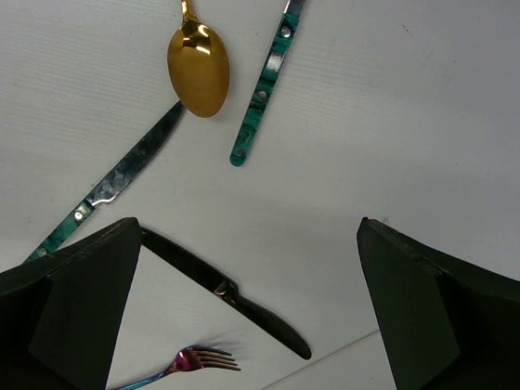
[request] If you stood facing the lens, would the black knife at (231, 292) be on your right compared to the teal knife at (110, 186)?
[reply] no
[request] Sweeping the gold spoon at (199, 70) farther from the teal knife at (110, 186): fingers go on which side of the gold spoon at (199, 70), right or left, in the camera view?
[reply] left
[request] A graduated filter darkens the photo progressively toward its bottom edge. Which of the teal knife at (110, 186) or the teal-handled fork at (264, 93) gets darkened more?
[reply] the teal knife
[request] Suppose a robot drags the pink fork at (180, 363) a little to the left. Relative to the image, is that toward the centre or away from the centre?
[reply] away from the centre
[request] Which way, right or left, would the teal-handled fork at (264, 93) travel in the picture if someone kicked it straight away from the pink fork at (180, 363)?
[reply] right
